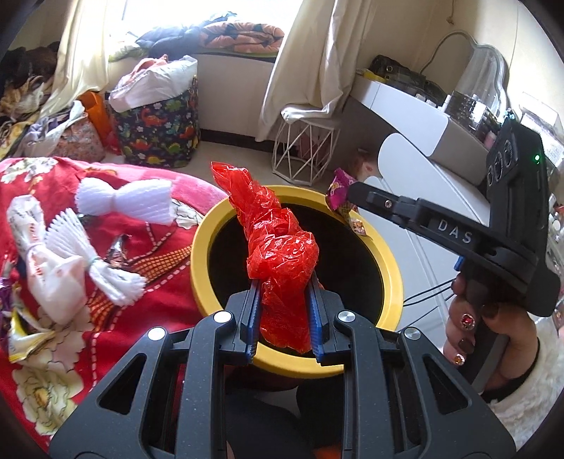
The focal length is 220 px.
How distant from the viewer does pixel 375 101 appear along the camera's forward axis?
78.7cm

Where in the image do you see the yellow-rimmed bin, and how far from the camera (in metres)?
(389, 268), 0.273 metres

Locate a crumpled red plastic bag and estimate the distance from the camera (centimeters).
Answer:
[277, 244], 11.8 centimeters

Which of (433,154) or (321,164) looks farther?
(321,164)

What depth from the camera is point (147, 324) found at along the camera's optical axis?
0.542 feet

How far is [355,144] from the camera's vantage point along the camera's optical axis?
4.354 feet

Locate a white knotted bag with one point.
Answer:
(53, 271)

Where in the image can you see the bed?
(32, 360)

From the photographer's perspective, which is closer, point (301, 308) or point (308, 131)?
point (301, 308)

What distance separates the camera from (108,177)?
0.798ft

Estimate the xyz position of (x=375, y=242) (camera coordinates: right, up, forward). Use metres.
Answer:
(0.142, -0.027, 0.306)

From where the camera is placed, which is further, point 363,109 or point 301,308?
point 363,109

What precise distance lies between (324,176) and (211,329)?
4.708 feet

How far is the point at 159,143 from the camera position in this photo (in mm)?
963

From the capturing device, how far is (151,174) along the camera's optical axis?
12.56 inches

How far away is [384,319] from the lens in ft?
0.711

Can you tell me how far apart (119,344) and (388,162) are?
2.719ft

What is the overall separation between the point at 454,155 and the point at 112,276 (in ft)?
2.539

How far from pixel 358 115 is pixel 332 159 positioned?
0.357 meters

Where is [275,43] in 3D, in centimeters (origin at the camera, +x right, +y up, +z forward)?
(-4.0, 108.0, 96.8)

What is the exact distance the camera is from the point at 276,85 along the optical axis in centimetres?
102.0
